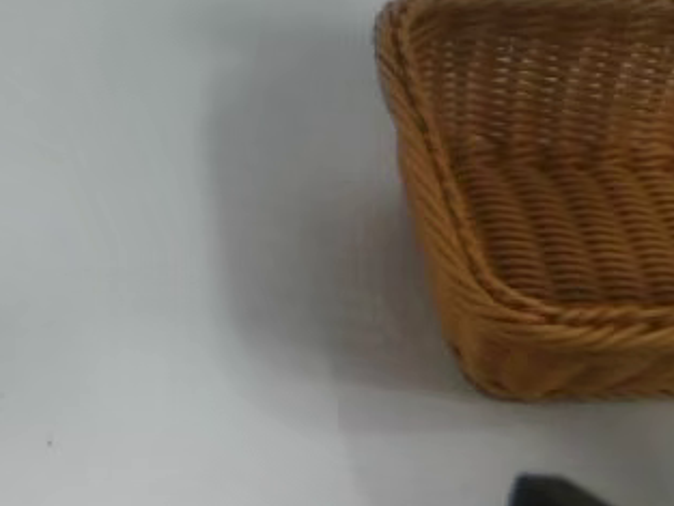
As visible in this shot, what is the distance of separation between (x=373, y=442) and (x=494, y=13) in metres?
0.196

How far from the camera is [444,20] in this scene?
1.627ft

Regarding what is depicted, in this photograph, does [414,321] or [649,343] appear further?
[414,321]

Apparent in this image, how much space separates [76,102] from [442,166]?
0.684 ft

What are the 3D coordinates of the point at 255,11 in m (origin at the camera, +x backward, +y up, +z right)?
(-0.615, 0.131, -0.045)

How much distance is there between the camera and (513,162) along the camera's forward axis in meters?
0.537

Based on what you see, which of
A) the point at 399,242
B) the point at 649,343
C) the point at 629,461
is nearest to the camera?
the point at 649,343

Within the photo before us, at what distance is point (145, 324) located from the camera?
455 mm

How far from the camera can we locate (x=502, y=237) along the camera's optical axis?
0.500 meters

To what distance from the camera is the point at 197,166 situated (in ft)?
1.723

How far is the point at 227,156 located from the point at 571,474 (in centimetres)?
21.6

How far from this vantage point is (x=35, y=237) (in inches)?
18.78

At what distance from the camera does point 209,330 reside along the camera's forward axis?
460mm

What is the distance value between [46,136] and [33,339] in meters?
0.123

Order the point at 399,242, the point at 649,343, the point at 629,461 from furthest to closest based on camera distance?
the point at 399,242 > the point at 629,461 > the point at 649,343

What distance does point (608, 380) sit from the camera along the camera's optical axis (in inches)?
16.91

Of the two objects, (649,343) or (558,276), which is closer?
(649,343)

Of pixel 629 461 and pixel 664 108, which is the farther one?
pixel 664 108

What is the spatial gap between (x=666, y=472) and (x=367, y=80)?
0.822 ft

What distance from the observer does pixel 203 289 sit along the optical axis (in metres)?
0.474

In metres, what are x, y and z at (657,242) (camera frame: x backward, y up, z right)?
(-0.516, 0.004, 0.141)

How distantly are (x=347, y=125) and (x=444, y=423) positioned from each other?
0.583ft

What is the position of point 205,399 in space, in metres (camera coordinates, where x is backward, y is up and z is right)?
(-0.435, -0.058, -0.052)
